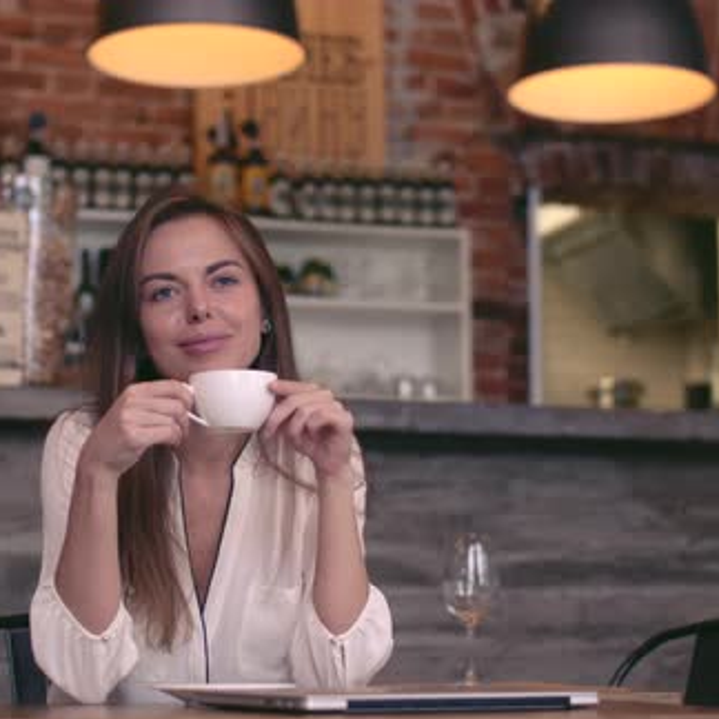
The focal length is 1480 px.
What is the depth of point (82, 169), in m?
4.49
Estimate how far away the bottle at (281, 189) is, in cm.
460.9
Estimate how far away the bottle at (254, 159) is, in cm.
455.1
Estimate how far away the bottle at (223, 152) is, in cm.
453.9
